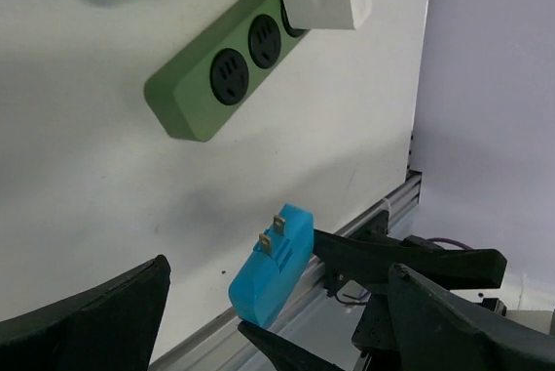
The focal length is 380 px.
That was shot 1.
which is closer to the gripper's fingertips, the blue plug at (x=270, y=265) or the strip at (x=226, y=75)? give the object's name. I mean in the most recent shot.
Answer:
blue plug
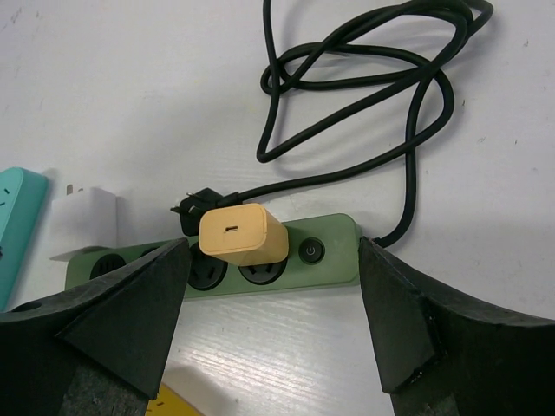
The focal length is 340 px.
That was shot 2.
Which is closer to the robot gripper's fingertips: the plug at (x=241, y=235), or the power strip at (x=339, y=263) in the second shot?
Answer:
plug
